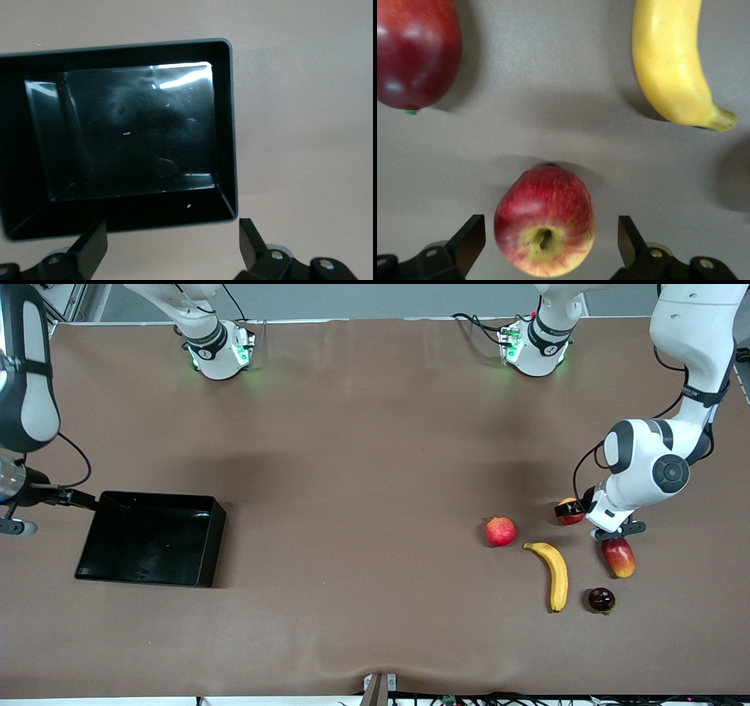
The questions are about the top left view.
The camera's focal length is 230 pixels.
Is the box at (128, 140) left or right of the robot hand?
Left

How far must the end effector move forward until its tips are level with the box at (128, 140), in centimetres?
23.3 cm

